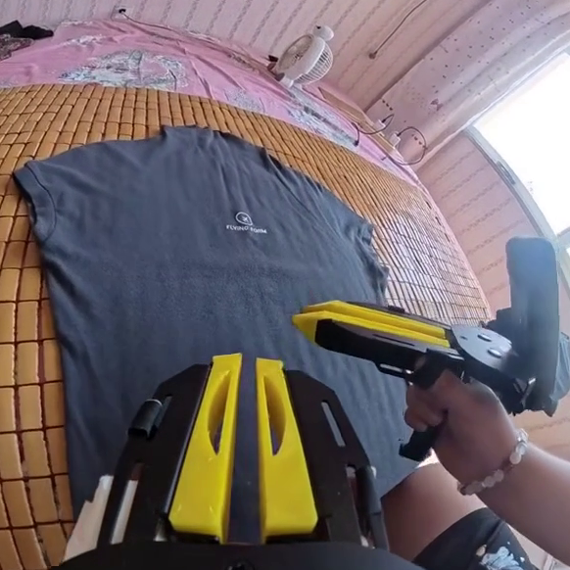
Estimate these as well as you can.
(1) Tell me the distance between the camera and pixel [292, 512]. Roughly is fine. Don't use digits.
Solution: fifty-one millimetres
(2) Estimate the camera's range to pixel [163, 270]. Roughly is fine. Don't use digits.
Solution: two hundred eighty-four millimetres
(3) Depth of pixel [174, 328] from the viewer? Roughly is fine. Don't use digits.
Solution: two hundred fifty-four millimetres
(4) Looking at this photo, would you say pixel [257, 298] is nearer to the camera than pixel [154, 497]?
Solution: no
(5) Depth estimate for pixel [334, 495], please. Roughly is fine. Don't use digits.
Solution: fifty-seven millimetres
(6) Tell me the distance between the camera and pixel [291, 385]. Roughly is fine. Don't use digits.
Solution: ninety-nine millimetres
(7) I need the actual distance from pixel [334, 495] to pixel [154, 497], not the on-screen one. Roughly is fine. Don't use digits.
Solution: forty-seven millimetres
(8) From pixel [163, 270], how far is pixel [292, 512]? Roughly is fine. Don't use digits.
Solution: two hundred seventy-nine millimetres
